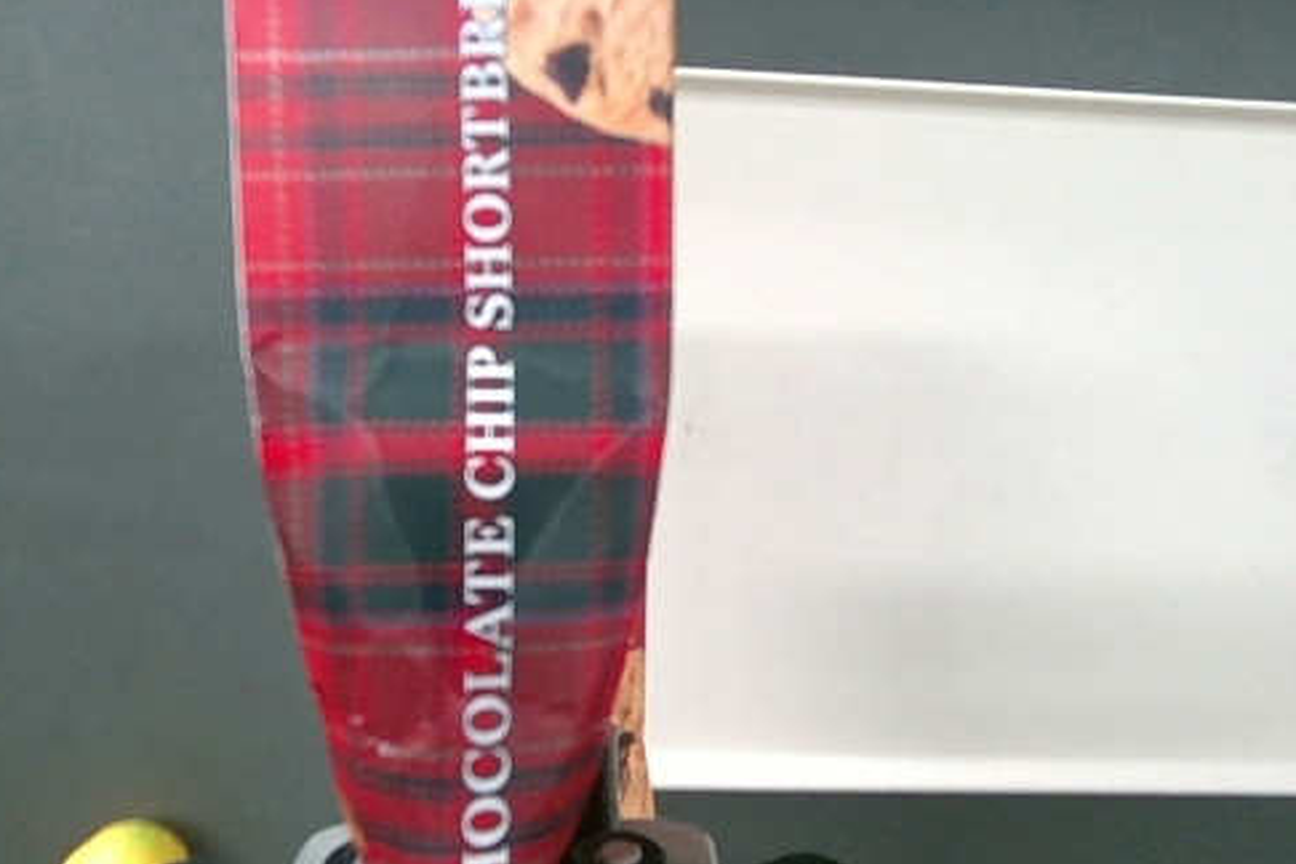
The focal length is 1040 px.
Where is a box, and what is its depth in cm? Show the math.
Location: (462, 361)
Edge pixels: (254, 424), (665, 424)
Apparent span = 665 − 254 = 411 px
Real span ≈ 3.1 cm
Depth = focal length × real span ÷ apparent span = 1040 × 3.1 ÷ 411 = 7.8 cm
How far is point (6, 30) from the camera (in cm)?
36.6
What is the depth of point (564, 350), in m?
0.077
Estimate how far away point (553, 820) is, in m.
0.084
